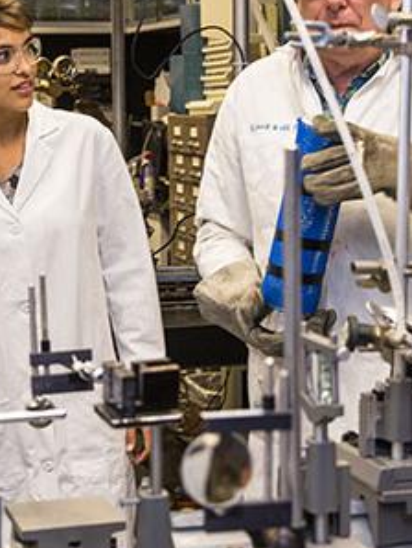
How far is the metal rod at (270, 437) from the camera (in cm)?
78.6
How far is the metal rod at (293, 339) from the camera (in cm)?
77.8
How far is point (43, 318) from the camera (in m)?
0.997
